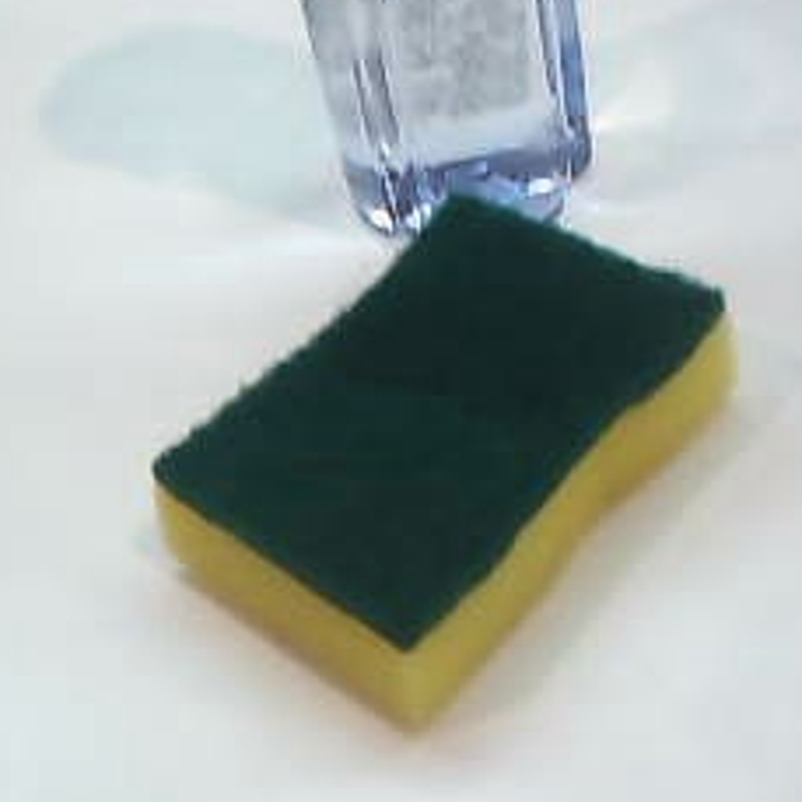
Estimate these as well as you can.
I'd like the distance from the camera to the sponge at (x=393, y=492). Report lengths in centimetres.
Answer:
30.4 cm
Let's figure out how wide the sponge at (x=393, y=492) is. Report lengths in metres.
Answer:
0.067 m
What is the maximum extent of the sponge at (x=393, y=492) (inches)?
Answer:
4.2 in
